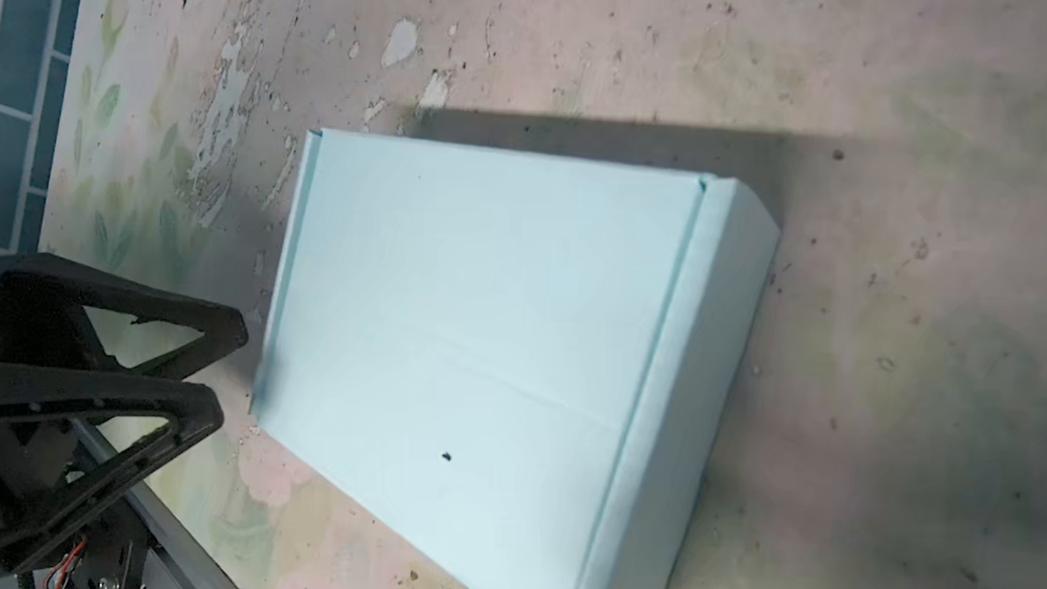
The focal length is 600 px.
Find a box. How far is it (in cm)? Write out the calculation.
Pixel: (499, 365)
Edges: (427, 556), (554, 155)
Apparent size = sqrt((554 - 427)^2 + (556 - 155)^2) = 421 px
Actual size: about 10.1 cm
Depth = focal length * actual size / apparent size = 600 * 10.1 / 421 = 14.4 cm
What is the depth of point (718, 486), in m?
0.155
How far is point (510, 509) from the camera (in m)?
0.142
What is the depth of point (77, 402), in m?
0.179
